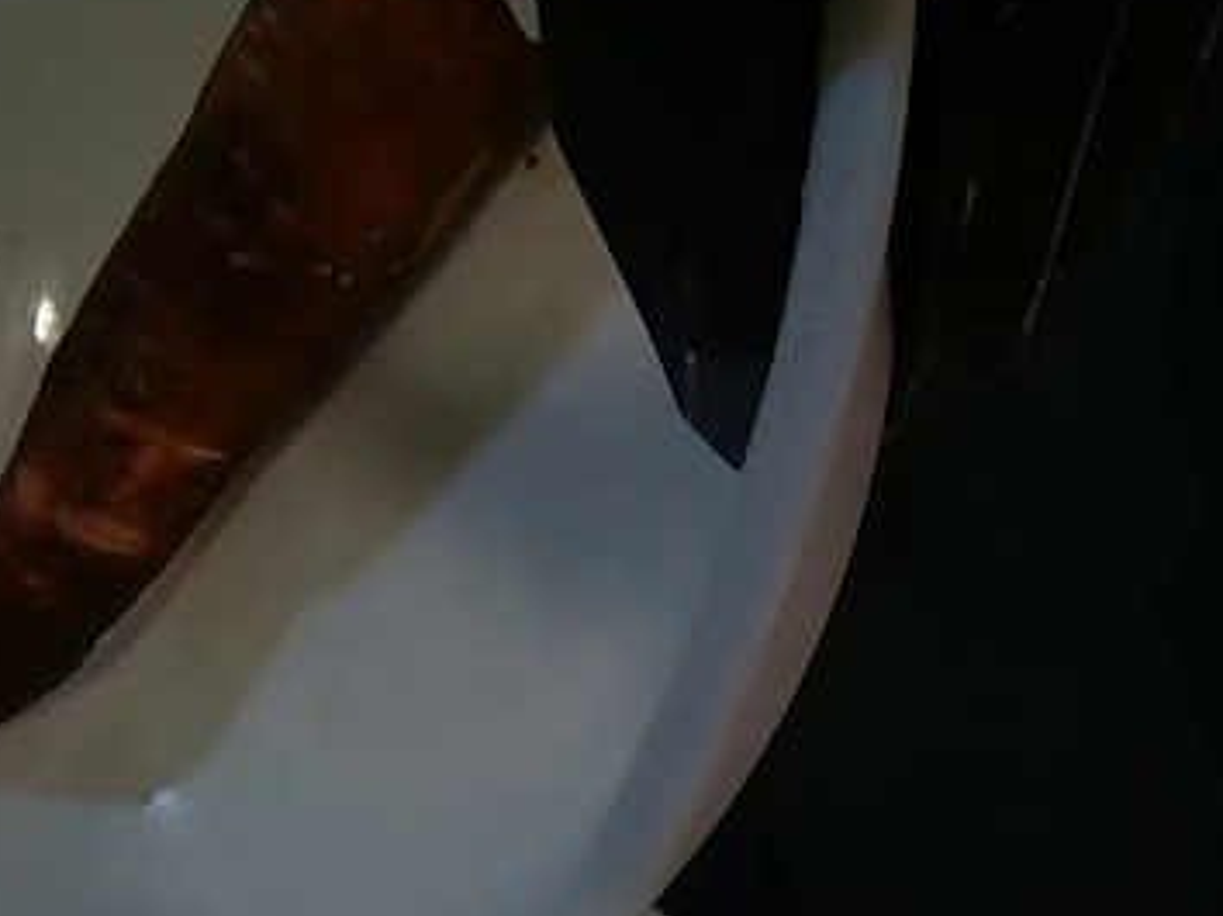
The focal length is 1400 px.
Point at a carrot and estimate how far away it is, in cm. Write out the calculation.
Pixel: (371, 95)
Endpoints: (121, 236), (348, 362)
Span in pixels = sqrt((348 - 121)^2 + (362 - 236)^2) = 260 px
Real span ≈ 2.4 cm
Distance from the camera = focal length * real span / span in pixels = 1400 * 2.4 / 260 = 12.9 cm
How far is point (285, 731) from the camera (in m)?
0.147
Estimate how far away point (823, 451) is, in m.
0.065
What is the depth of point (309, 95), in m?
0.121
